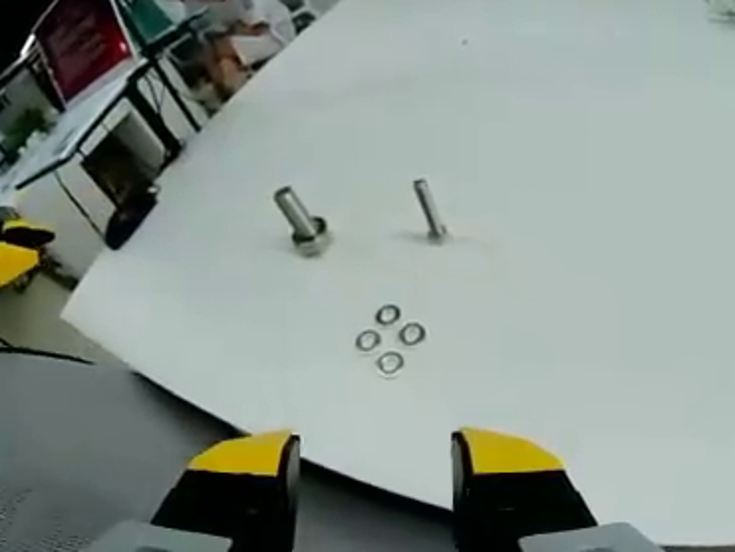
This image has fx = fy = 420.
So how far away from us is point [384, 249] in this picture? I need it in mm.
357 millimetres, roughly.
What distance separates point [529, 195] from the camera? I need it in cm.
I'd estimate 33 centimetres.
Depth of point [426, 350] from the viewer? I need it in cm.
It's roughly 28 centimetres from the lens.
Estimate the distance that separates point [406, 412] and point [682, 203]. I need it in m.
Around 0.27 metres, point to point.
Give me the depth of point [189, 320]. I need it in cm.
About 40 centimetres.
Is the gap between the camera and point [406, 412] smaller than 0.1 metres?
no
